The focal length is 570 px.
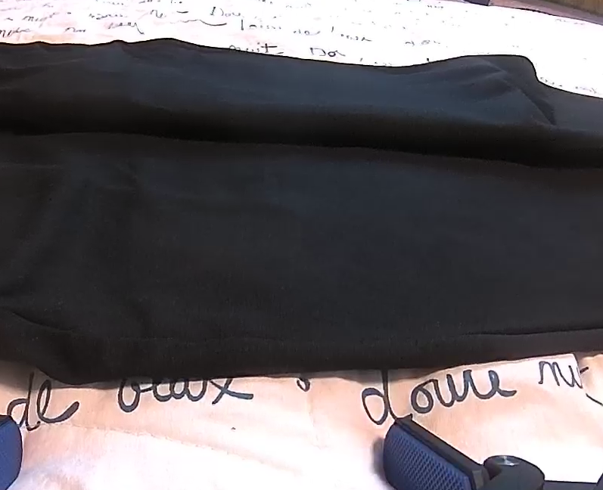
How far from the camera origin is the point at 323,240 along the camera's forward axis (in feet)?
0.667

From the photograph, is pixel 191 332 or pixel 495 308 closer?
pixel 191 332

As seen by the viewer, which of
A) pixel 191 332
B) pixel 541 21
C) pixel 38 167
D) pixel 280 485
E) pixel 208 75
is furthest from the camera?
pixel 541 21

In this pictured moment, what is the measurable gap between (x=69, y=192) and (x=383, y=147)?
0.159 metres

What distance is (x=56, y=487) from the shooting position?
128mm

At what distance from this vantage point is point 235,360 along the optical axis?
0.158 metres

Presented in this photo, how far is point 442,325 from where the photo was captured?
0.589 feet

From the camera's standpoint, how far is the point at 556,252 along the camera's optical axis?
0.732 feet

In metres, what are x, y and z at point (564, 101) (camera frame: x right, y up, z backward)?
(0.205, 0.112, -0.396)

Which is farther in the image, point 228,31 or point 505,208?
point 228,31

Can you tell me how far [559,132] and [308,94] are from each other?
158 millimetres

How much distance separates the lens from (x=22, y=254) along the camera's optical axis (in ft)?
0.586

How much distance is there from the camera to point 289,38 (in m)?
0.489

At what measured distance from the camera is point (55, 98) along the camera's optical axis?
279 mm

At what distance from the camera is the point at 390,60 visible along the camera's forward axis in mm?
465

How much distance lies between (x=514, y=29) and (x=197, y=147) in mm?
610

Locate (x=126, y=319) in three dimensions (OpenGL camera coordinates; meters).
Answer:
(-0.051, -0.022, -0.159)

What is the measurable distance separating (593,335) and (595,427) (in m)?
0.041

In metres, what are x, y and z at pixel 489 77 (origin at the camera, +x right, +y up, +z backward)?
(0.132, 0.115, -0.365)

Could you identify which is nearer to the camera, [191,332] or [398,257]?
[191,332]

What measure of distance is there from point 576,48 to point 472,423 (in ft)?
2.239

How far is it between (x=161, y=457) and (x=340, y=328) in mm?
66

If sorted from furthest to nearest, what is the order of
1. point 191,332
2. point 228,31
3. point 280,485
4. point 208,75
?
point 228,31 > point 208,75 > point 191,332 > point 280,485
